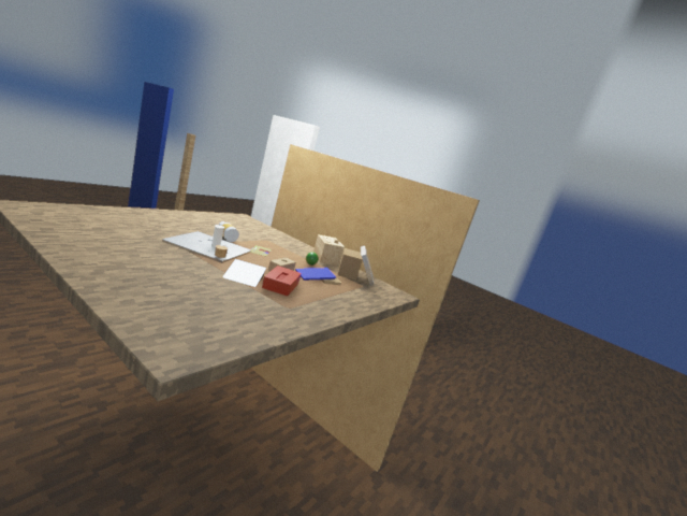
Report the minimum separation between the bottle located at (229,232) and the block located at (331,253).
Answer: 270 millimeters
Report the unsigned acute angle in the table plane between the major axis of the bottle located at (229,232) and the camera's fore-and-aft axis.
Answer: 41°
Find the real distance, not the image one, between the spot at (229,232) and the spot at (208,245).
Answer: 117 millimeters
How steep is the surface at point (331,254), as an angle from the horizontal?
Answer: 90°
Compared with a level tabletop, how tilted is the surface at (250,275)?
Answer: 18°
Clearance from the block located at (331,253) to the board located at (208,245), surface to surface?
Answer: 235 millimeters
